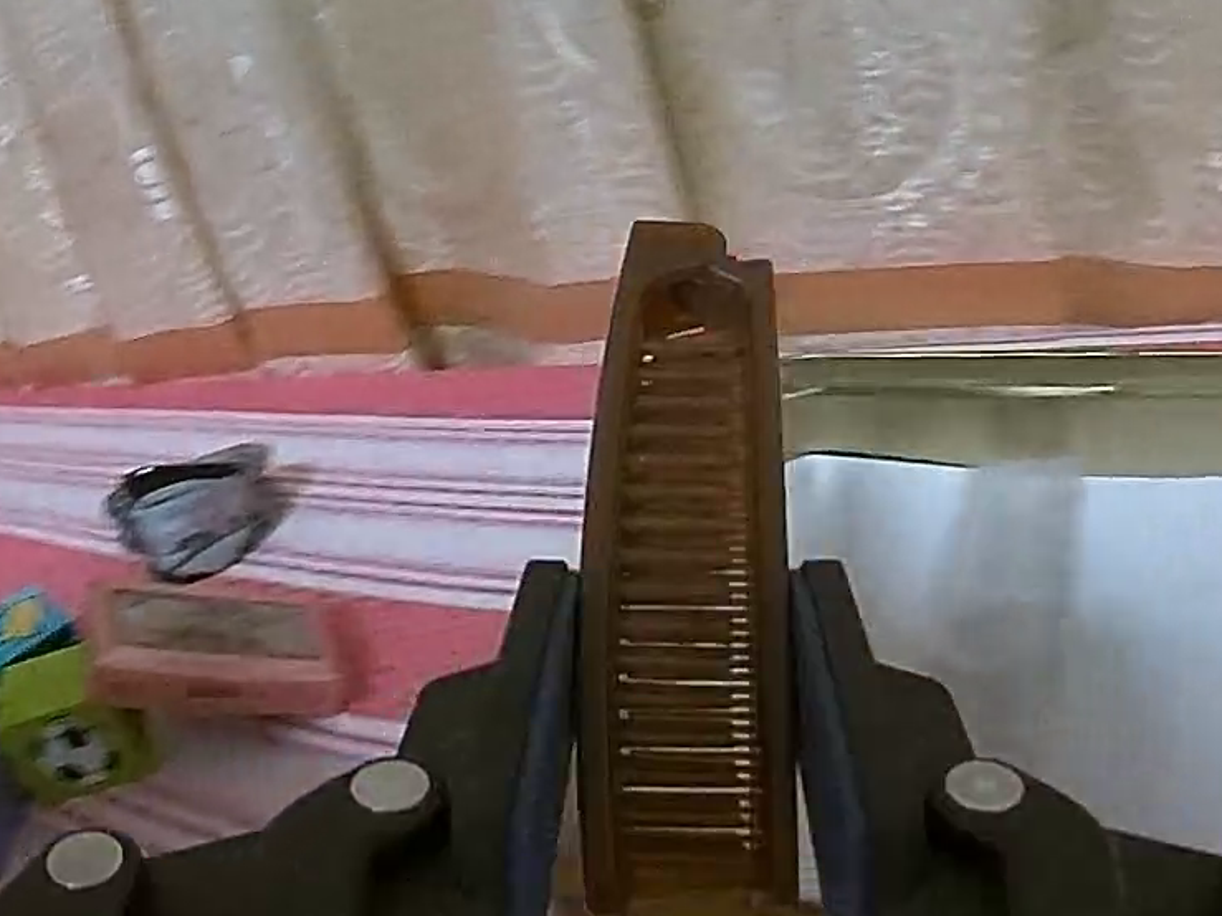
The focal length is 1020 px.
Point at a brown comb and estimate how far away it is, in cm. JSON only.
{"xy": [682, 481], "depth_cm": 12.4}
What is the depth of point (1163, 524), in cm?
27.6
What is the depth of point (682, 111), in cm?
42.5
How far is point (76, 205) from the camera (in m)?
0.480
